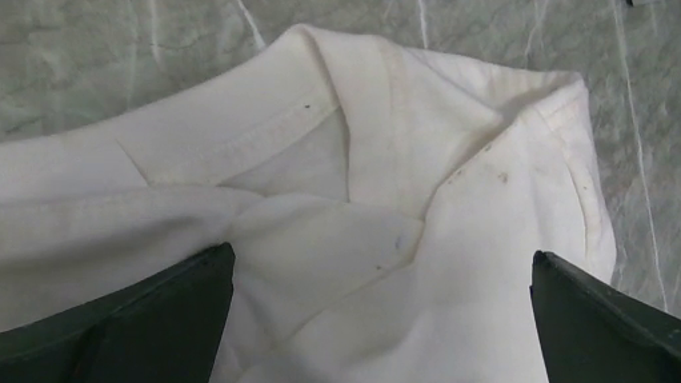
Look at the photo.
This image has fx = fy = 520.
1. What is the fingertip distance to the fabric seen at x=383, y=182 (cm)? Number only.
4.7
